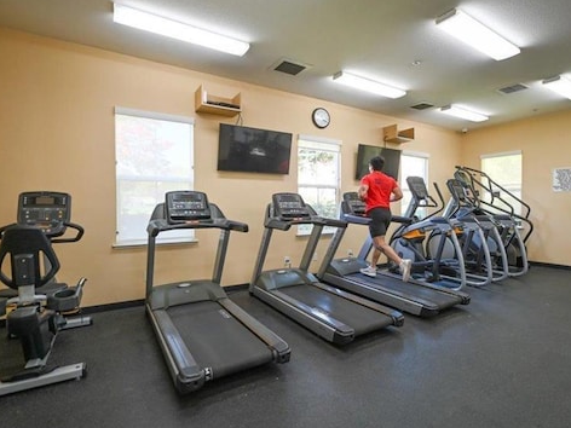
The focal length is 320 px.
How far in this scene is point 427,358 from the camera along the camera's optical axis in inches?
101

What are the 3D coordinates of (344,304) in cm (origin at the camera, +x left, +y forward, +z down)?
(-69, 357, 103)

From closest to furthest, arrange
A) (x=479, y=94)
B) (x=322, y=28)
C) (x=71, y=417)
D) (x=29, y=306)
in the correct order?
(x=71, y=417), (x=29, y=306), (x=322, y=28), (x=479, y=94)

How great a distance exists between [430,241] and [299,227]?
2.60 m

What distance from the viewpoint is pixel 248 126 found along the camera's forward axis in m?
4.84

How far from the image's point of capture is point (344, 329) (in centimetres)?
282

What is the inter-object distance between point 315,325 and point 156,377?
1390 millimetres

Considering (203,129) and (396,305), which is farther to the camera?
(203,129)

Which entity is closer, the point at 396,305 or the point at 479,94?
the point at 396,305

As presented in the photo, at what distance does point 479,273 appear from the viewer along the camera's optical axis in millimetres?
5449

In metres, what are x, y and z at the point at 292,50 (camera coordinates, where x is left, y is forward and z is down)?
(-0.10, 3.80, -1.97)

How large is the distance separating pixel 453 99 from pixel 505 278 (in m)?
3.23

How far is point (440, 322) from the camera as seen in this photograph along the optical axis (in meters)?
3.35

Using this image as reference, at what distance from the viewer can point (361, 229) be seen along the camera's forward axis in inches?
241

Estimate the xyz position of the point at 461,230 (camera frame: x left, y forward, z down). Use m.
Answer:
(-3.15, 5.31, 0.29)

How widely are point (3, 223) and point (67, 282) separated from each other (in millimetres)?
850

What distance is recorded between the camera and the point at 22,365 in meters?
2.76

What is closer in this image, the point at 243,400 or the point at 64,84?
the point at 243,400

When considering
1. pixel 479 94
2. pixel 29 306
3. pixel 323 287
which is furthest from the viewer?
pixel 479 94

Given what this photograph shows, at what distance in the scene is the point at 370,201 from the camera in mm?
4501

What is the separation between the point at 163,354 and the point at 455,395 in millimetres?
2226

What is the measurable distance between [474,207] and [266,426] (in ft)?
15.9

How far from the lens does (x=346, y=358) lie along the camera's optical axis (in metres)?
2.64
